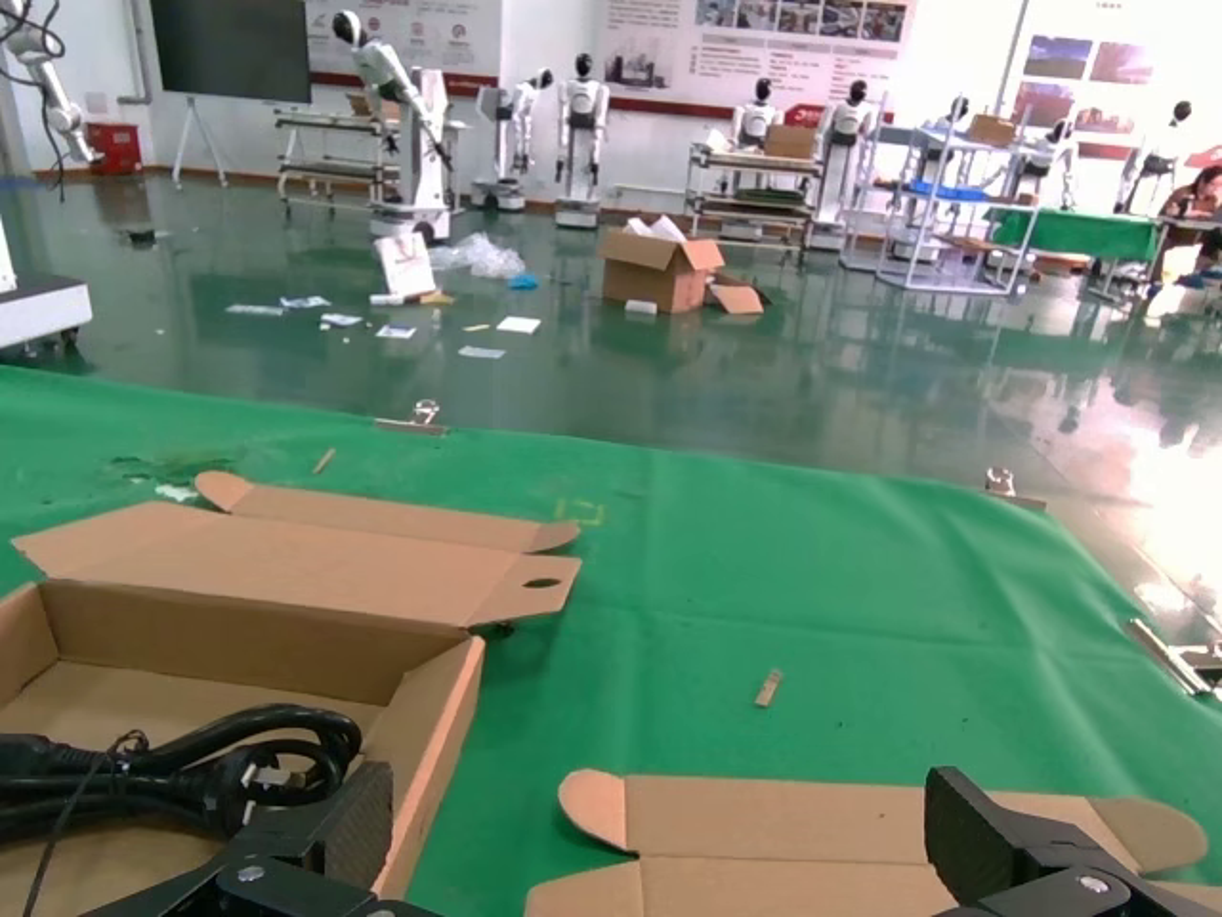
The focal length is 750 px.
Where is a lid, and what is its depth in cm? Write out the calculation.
Pixel: (155, 545)
Endpoints: (42, 532), (567, 597)
Size in the image = √((567 - 42)² + (597 - 532)²) = 529 px
True size ≈ 32.1 cm
Depth = focal length · true size / size in the image = 750 · 32.1 / 529 = 45.5 cm
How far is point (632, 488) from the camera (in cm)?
67.8
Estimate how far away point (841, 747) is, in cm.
40.7
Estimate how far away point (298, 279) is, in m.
4.160
